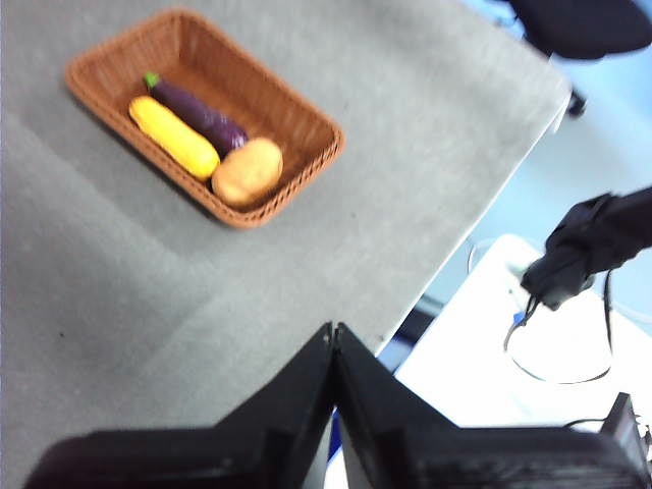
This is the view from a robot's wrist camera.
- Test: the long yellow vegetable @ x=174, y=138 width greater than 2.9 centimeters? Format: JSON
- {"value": true}
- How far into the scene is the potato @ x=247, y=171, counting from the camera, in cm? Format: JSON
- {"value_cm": 51.8}
